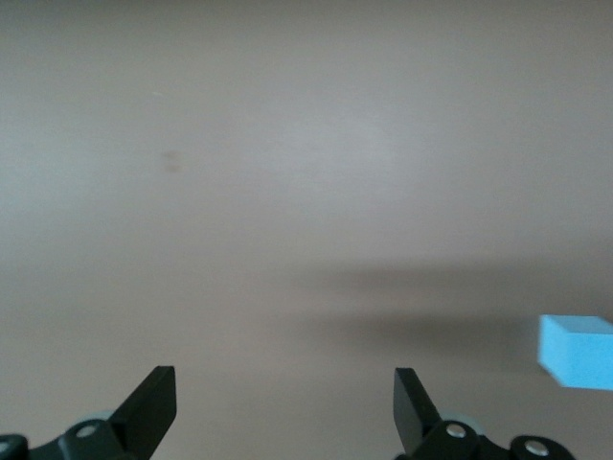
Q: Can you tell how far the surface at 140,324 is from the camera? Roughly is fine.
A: 54 cm.
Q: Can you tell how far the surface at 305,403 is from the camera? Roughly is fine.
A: 51 cm.
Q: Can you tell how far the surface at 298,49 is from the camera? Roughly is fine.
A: 46 cm.
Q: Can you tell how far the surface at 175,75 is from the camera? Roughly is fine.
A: 50 cm.
